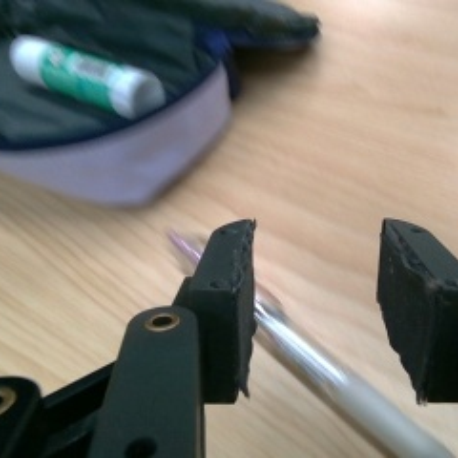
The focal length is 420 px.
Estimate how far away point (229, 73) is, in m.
0.217
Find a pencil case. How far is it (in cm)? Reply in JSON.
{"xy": [100, 157], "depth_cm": 16.9}
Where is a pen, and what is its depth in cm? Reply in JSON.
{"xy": [342, 388], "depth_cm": 14.2}
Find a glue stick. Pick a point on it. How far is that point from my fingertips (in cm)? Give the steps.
Where the fingertips would meet: at (316, 253), depth ≈ 11.2 cm
Glue stick: at (119, 88), depth ≈ 21.1 cm
Forward = object depth − fingertip depth = 21.1 − 11.2 = 9.9 cm
Right of the fingertips ≈ -9.2 cm
Down from the fingertips ≈ -7.8 cm
Total distance = √(forward² + right² + down²) = √(9.9² + (-9.2)² + (-7.8)²) = 15.6 cm
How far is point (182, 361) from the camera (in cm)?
5.9
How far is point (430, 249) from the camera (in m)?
0.084
